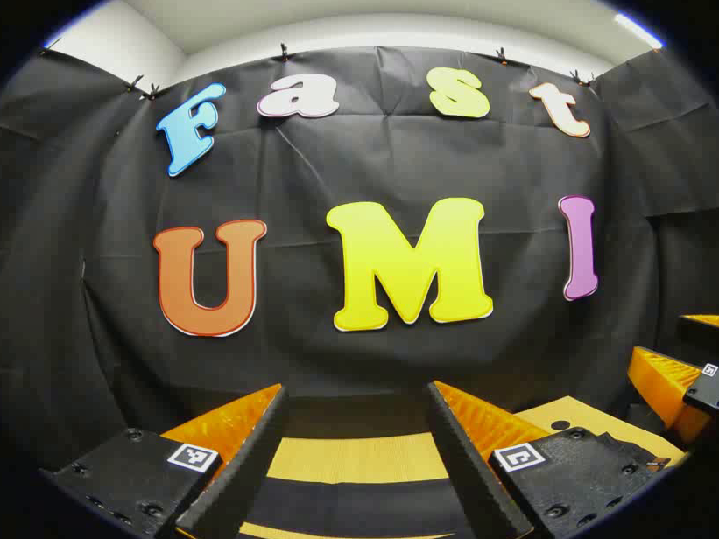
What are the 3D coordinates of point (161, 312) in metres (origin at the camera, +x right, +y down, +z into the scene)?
(-0.430, 0.103, 0.491)

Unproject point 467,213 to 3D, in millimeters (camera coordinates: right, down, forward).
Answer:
(222, -134, 538)

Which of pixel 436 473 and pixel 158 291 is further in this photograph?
pixel 158 291

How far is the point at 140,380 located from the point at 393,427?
599 millimetres

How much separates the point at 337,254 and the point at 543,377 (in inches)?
23.15

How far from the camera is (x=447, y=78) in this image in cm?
56.0

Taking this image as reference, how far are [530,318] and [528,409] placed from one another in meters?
0.29

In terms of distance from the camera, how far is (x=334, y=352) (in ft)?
1.66

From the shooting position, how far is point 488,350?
51.2 cm

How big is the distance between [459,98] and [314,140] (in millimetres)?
393

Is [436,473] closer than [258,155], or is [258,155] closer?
[436,473]

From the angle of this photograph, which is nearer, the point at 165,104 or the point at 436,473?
the point at 436,473

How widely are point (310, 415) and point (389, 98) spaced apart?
2.708ft

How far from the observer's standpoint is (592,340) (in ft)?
1.68

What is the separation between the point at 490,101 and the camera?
0.56m

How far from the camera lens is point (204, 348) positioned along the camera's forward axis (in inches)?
19.16

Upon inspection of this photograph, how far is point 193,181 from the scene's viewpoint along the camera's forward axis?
524 millimetres

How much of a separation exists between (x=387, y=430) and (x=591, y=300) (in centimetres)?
60.1

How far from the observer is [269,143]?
0.54 metres

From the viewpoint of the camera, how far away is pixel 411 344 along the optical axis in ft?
1.70

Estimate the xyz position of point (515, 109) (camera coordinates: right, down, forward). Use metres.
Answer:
(0.422, -0.501, 0.560)
